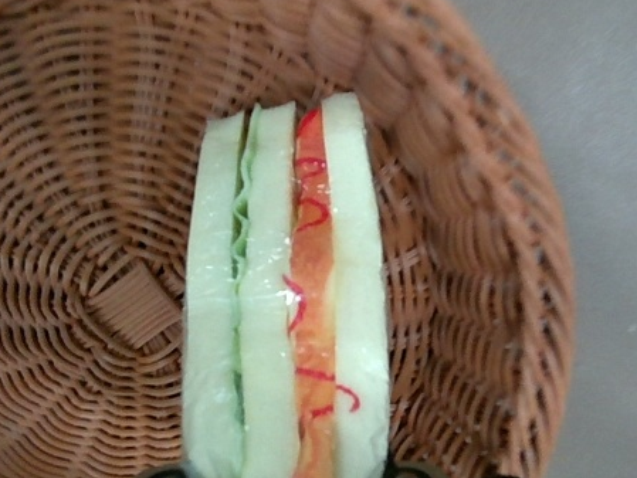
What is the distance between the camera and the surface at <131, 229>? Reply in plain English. Measured from the camera, the surface at <131, 229> is 8.0 inches away.
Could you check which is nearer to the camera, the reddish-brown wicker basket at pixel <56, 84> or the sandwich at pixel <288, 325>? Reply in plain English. Of the reddish-brown wicker basket at pixel <56, 84> and the sandwich at pixel <288, 325>, the camera is closer to the sandwich.
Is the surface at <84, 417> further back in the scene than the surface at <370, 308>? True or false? True
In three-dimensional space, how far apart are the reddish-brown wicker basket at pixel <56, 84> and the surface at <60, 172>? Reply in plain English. The reddish-brown wicker basket at pixel <56, 84> and the surface at <60, 172> are 1.2 inches apart.
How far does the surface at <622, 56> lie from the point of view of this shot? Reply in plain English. The image puts the surface at <622, 56> at a depth of 7.2 inches.
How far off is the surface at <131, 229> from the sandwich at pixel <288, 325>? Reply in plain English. The straight-line distance between the sandwich at pixel <288, 325> and the surface at <131, 229> is 4.0 inches.
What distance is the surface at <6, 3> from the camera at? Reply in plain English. Measured from the camera, the surface at <6, 3> is 7.3 inches away.
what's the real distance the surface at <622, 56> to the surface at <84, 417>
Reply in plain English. Measured in 3D, the distance from the surface at <622, 56> to the surface at <84, 417> is 9.6 inches.
